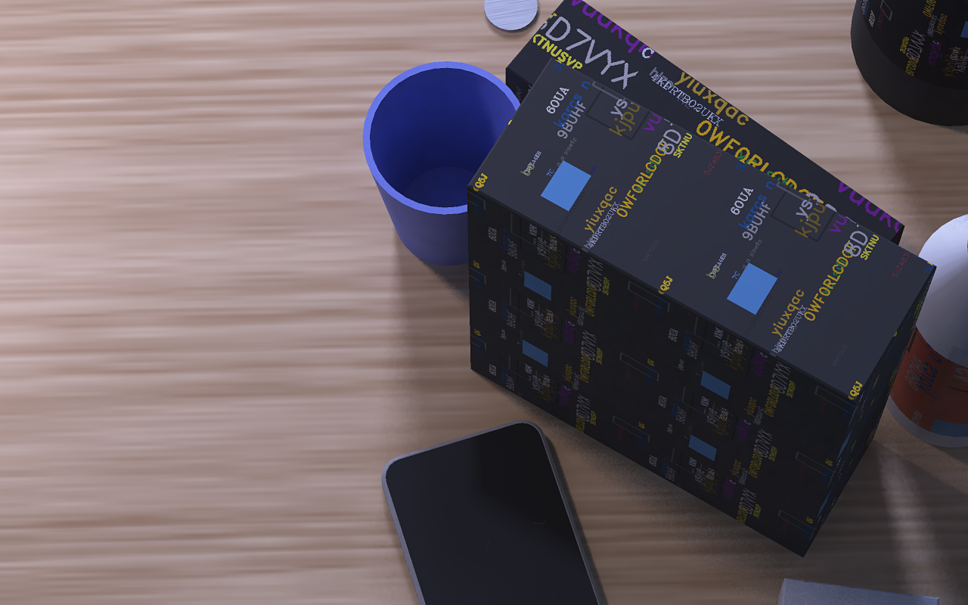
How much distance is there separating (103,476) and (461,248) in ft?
0.599

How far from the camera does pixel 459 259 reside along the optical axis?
1372mm

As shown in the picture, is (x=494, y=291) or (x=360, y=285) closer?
(x=494, y=291)

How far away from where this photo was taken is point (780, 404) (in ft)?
3.892

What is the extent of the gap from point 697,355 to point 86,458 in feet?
0.996

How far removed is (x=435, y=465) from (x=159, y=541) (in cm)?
12.2

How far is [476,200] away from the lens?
1.176 m

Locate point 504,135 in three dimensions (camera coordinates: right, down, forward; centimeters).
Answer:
(0.8, -6.2, 117.6)

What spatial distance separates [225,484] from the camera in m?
1.347

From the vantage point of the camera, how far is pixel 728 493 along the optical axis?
1315 mm

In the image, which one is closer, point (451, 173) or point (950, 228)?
point (950, 228)

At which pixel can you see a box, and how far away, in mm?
(684,305), 1152 mm

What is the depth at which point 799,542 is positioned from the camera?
4.327 ft

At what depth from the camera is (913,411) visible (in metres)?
1.329

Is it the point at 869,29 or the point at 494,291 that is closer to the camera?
the point at 494,291

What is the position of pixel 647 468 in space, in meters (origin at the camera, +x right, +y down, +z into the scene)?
(0.070, 0.071, 1.347)

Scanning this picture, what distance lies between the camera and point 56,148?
4.599 feet

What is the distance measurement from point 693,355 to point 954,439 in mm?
196
